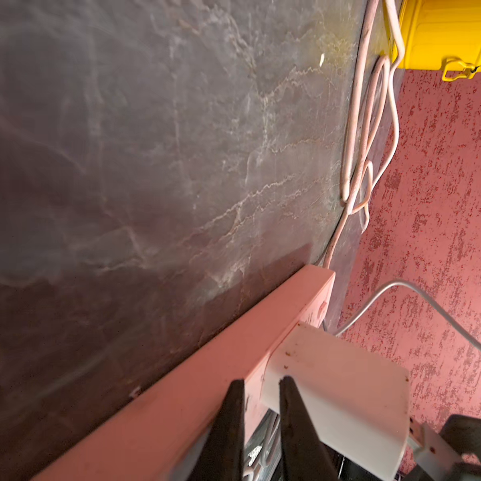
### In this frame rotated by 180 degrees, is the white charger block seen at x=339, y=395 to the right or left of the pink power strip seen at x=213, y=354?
Left.

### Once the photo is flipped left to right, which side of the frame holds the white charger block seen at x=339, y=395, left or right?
Left.

